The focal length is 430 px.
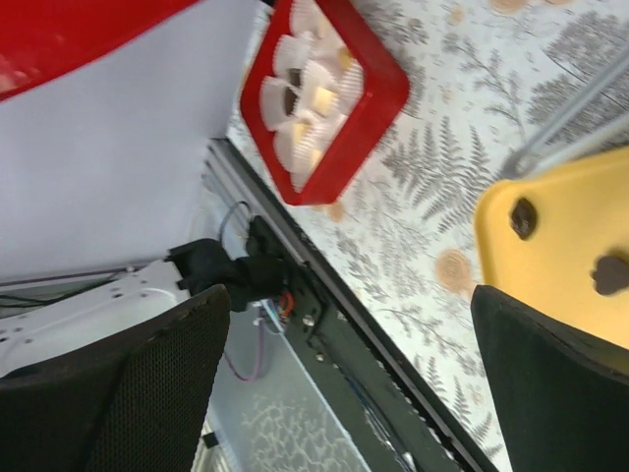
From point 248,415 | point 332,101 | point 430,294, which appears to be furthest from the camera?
point 248,415

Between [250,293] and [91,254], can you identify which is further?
[91,254]

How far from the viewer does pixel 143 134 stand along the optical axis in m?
0.71

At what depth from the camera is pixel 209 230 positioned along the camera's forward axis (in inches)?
31.77

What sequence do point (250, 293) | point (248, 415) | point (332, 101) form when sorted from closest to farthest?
point (332, 101), point (250, 293), point (248, 415)

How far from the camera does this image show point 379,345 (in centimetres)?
47.2

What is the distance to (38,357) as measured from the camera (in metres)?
0.42

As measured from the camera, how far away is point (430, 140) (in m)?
0.39

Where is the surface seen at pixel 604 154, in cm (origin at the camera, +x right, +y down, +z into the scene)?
(19.3, -5.4, 26.4)

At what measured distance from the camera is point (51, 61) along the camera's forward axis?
28.1 centimetres

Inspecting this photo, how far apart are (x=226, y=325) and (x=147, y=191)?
2.285 ft

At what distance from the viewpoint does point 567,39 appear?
0.29 metres

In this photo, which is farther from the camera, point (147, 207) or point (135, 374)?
point (147, 207)

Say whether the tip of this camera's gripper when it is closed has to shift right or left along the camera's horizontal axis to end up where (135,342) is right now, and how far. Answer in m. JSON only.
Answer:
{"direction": "left", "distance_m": 0.052}

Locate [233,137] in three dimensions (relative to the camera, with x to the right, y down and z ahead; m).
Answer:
(-0.129, -0.160, 0.706)

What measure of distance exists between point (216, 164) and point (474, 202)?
51.6 cm

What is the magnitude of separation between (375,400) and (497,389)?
1.283 ft

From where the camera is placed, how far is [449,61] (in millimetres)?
368

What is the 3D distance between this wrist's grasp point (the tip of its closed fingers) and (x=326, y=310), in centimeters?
39.7

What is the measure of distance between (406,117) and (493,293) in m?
0.32

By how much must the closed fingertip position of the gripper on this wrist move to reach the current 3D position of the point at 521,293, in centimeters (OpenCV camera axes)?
(15.3, 2.6, 17.8)

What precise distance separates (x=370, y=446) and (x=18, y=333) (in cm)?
38.7

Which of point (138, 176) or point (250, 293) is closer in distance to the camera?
point (250, 293)

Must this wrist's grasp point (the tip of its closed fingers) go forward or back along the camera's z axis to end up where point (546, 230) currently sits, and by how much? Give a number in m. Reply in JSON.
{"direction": "forward", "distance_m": 0.157}

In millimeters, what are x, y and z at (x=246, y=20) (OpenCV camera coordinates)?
(-104, -333, 669)

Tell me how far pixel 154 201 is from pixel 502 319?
2.545 feet

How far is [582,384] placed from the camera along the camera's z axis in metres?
0.07
